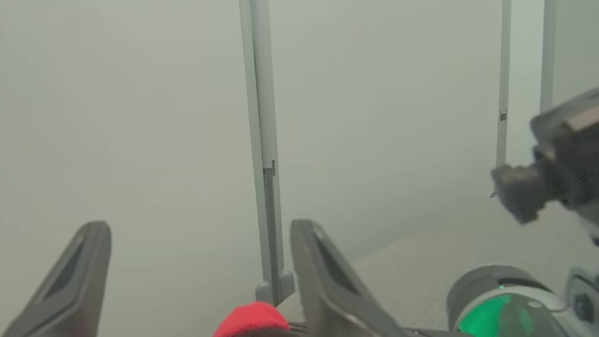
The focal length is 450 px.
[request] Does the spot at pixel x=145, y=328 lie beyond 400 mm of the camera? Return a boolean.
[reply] True
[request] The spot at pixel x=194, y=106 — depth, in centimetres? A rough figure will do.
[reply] Estimated at 83 cm.
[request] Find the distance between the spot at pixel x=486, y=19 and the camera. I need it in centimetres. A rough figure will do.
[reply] Looks like 153 cm.
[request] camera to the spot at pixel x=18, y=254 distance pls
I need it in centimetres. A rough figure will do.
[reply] It's 61 cm away.
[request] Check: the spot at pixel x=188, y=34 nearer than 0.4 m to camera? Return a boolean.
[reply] False
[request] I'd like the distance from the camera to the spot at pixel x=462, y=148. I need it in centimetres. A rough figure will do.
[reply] Depth: 153 cm.
